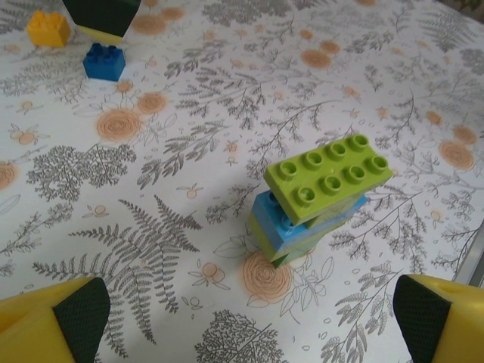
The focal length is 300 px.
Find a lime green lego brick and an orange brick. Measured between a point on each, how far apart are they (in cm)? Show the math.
Lime green lego brick: at (308, 181), depth ≈ 14.6 cm
Orange brick: at (48, 29), depth ≈ 31.4 cm
Offset across the image ≈ 29.3 cm
Depth offset = 31.4 - 14.6 = 16.8 cm
Total distance = sqrt(offset across the image^2 + depth offset^2) = sqrt(29.3^2 + 16.8^2) = 33.8 cm
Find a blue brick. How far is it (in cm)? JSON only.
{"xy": [103, 62], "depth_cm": 29.8}
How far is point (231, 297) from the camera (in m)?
0.212
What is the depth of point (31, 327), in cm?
6.3
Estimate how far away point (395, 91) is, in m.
0.373
